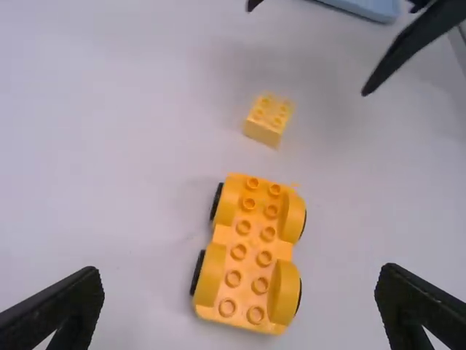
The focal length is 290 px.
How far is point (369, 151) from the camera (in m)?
0.267
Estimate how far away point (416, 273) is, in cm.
21.1
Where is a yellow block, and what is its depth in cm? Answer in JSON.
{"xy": [248, 288], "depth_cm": 16.4}
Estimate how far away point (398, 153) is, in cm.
27.4
